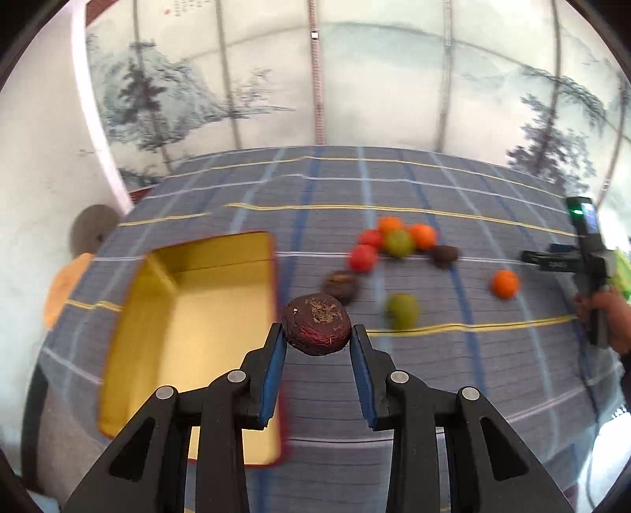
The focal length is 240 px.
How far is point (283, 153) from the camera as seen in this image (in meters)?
0.581

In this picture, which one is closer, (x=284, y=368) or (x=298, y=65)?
(x=284, y=368)

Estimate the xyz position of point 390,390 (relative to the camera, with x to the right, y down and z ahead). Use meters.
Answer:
(0.024, 0.040, 0.068)

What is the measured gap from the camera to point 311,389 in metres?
0.195

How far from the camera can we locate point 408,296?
222 mm

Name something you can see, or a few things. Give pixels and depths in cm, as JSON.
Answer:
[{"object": "yellow box", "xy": [220, 252], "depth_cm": 28.6}, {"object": "dark fruit", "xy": [316, 329], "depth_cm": 10.9}]

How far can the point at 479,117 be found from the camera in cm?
66.3

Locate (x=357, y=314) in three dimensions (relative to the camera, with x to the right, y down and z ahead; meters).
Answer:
(0.043, 0.050, 0.247)

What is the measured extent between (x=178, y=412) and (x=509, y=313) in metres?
0.329

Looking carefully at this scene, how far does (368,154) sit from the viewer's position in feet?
1.809

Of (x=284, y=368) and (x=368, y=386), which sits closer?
(x=368, y=386)

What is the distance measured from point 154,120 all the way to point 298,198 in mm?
1268

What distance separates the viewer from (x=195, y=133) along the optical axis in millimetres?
1050

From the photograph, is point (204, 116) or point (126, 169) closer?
point (204, 116)

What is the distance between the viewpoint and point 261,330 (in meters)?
0.239

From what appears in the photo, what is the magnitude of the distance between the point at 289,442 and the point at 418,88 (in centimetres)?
104.5

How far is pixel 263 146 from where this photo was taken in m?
1.044

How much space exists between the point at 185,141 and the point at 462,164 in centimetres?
132.8
